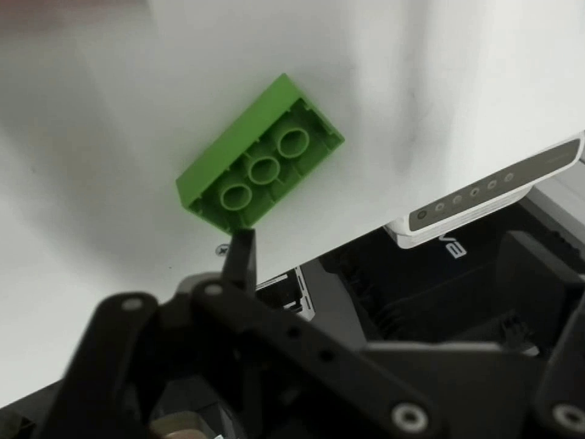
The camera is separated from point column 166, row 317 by 11.0 cm.
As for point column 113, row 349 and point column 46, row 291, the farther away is point column 46, row 291.
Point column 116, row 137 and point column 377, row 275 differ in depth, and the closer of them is point column 116, row 137.
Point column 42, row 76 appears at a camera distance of 15.2 cm.
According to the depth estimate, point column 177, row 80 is 16.9 cm from the camera.
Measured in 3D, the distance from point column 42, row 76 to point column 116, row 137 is 3.2 cm.
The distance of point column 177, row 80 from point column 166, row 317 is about 9.7 cm.
